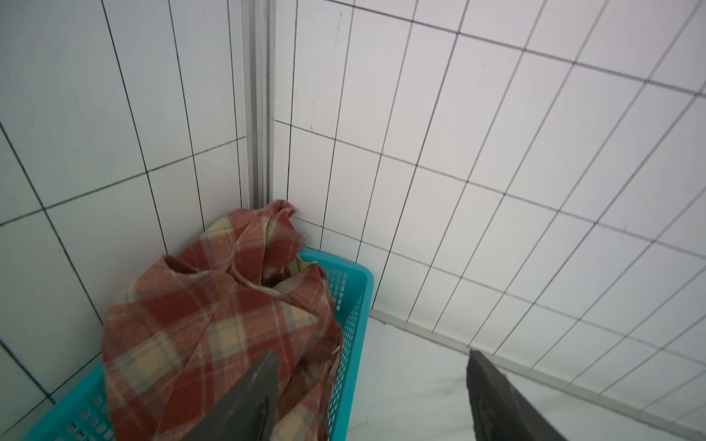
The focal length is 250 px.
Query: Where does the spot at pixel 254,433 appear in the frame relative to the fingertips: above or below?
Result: below
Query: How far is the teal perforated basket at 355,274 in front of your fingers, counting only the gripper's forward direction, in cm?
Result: approximately 28.5 cm
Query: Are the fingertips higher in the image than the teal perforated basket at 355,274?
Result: no
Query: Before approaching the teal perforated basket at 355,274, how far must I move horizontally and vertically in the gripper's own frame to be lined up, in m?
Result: left: 0.010 m, down: 0.187 m
